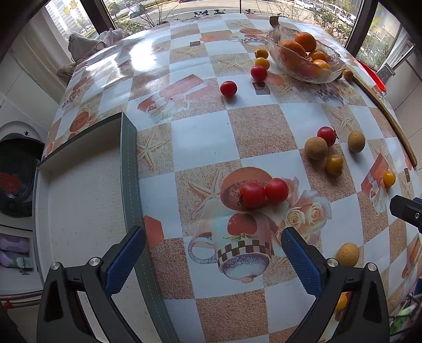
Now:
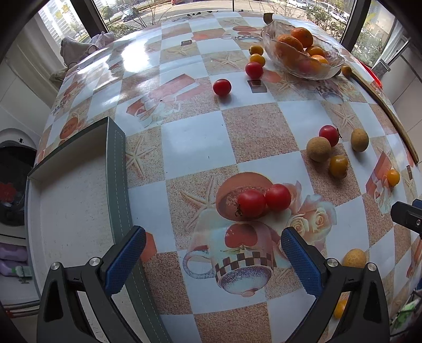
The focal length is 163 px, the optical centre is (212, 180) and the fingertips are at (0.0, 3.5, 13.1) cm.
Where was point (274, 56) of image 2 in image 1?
[278, 60]
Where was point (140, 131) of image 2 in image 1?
[151, 127]
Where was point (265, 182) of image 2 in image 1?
[265, 176]
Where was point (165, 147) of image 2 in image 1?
[175, 142]
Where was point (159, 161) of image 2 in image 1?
[169, 155]
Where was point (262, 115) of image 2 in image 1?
[264, 115]
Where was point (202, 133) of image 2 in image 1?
[209, 131]
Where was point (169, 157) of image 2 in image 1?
[179, 152]
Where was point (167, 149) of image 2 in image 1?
[176, 144]
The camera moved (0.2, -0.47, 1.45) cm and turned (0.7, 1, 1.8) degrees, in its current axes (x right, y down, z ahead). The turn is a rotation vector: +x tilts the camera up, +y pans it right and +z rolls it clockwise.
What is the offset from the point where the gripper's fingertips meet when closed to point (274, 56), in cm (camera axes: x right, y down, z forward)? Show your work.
In image 1: (278, 60)
Lens distortion: too large to triangulate
Depth by eye ≈ 15.7 cm
Right of the camera ≈ 8.2 cm
Down from the camera ≈ -16.3 cm
Offset = (right, down, depth) - fingertips = (8.2, -16.3, 15.7) - (0.0, 3.5, 13.1) = (8.2, -19.8, 2.6) cm
Between the fingers? no
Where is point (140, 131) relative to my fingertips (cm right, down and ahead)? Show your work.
In image 1: (151, 127)
Lens distortion: too large to triangulate
Depth by eye ≈ 16.4 cm
Right of the camera ≈ -8.1 cm
Down from the camera ≈ -5.4 cm
Offset = (right, down, depth) - fingertips = (-8.1, -5.4, 16.4) - (0.0, 3.5, 13.1) = (-8.1, -8.9, 3.3) cm
Between the fingers? no
